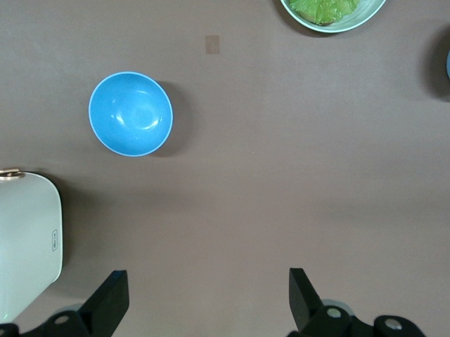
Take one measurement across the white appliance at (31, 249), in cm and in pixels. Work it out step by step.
Real span ≈ 22.5 cm
Edge pixels: (31, 173), (31, 302)
Apparent span = 302 − 173 = 129 px
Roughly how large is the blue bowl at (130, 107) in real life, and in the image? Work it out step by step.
Real span ≈ 13.4 cm
Edge pixels: (130, 71), (130, 156)
Apparent span = 156 − 71 = 85 px
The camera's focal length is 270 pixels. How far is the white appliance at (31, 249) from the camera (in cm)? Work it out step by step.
Depth = focal length × real span / apparent span = 270 × 22.5 / 129 = 47.1 cm
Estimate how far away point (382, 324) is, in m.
0.095
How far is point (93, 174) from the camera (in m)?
0.513
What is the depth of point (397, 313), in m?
0.597
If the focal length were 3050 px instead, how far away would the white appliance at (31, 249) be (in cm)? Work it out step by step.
Depth = focal length × real span / apparent span = 3050 × 22.5 / 129 = 532.0 cm
